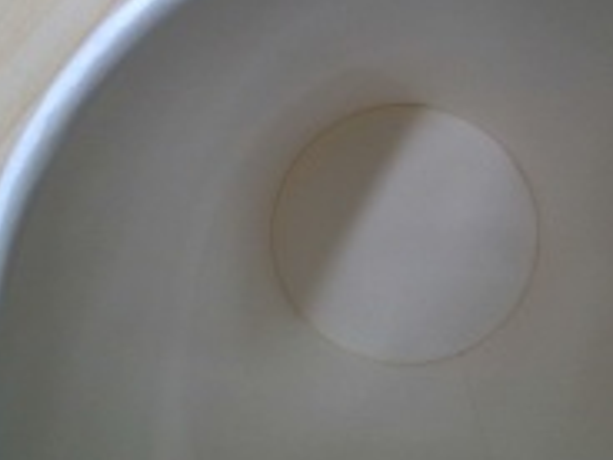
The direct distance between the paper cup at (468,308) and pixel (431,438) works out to 3.8 centimeters.
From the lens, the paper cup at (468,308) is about 16.5 centimeters away.
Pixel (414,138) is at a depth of 16.0 centimeters.
